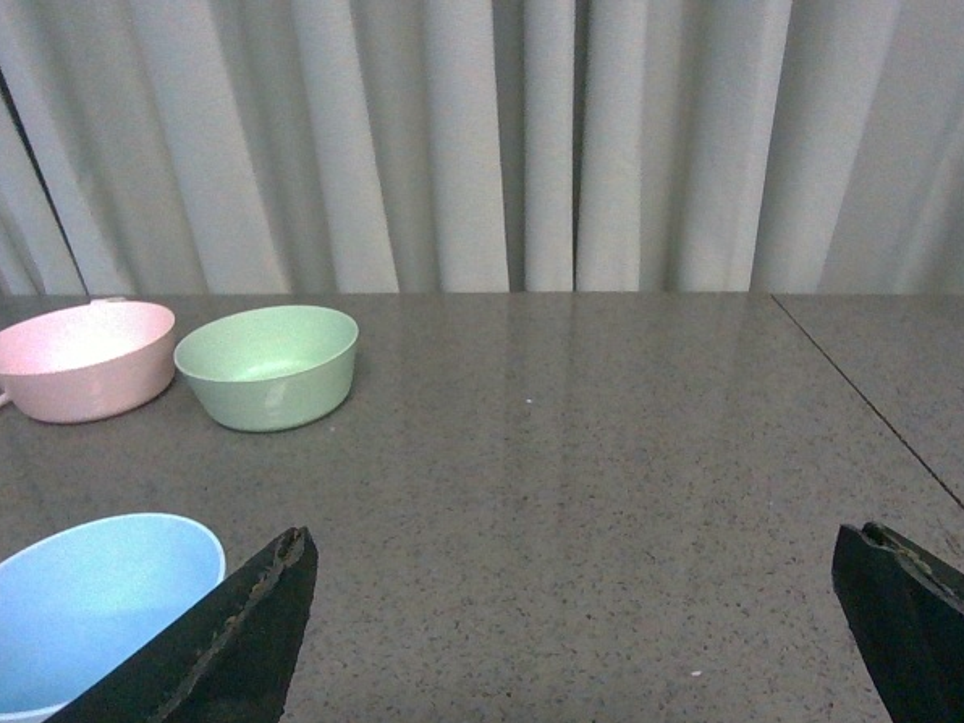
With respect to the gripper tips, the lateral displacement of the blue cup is 15.6 centimetres to the left.
